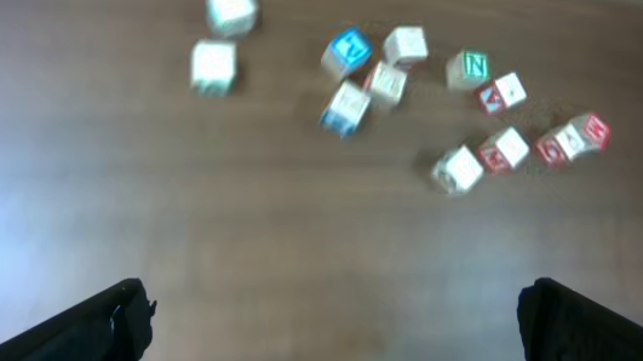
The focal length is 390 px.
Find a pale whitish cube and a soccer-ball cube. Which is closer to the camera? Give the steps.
Pale whitish cube: pixel (231, 0), depth ≈ 33.6 cm
Soccer-ball cube: pixel (503, 152), depth ≈ 38.2 cm
Compare the depths: 33.6 < 38.2
Closer to the camera: pale whitish cube
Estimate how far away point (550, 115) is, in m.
0.45
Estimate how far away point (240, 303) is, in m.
0.31
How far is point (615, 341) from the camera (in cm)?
6.7
